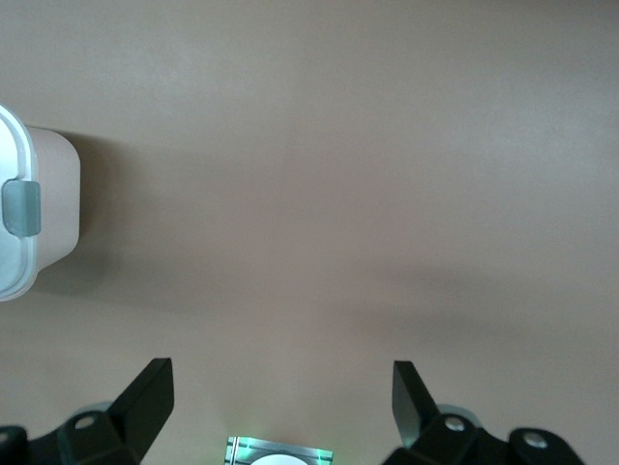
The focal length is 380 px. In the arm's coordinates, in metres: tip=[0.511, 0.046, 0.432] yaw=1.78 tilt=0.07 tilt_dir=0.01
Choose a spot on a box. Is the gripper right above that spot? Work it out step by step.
Box: at (39, 212)
Going straight down, the gripper lands at: (306, 220)
Offset right in the picture: about -0.310 m
Offset up in the picture: about 0.038 m
Picture right, in the arm's axes = (cos(yaw), sin(yaw)) = (cos(1.78), sin(1.78)) = (-0.208, 0.978)
Picture up, in the arm's axes = (-sin(yaw), cos(yaw)) = (-0.978, -0.208)
Move = offset right * picture right + offset up * picture up = -0.310 * (-0.208, 0.978) + 0.038 * (-0.978, -0.208) = (0.027, -0.311) m
Goal = tip + move = (0.511, 0.046) + (0.027, -0.311) = (0.538, -0.265) m
Distance to move = sqrt(0.027^2 + (-0.311)^2) = 0.312 m
Lined up (within 0.02 m)? 0.312 >= 0.02, so no
